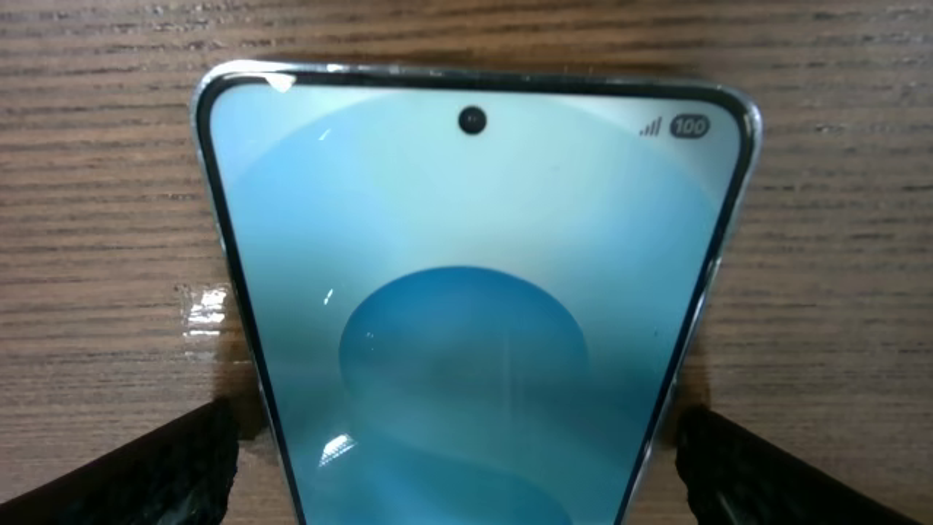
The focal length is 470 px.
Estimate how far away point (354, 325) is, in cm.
7.6
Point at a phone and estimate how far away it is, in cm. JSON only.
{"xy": [474, 218], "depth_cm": 6.7}
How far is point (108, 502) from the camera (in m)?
0.062
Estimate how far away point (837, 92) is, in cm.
6.4
